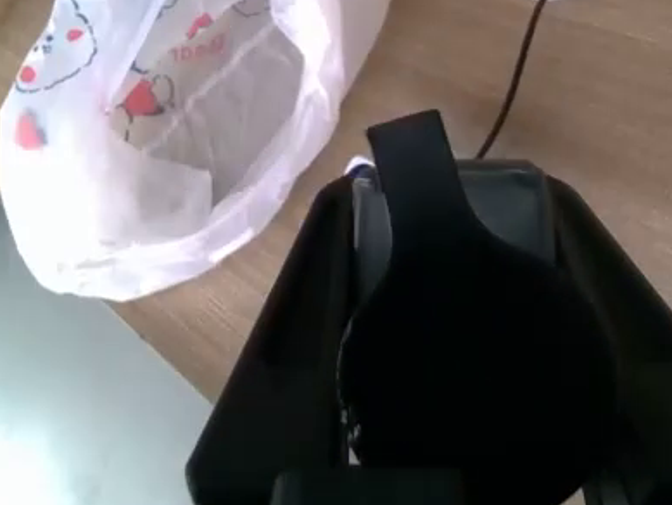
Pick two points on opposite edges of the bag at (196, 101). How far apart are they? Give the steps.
Physical size ≈ 20.5 cm
Opposite edges: (46, 27), (311, 158)
Apparent size = √((311 − 46)² + (158 − 27)²) = 296 px
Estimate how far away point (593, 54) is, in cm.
37.3
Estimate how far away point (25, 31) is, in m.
0.63
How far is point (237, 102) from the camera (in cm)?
47.3
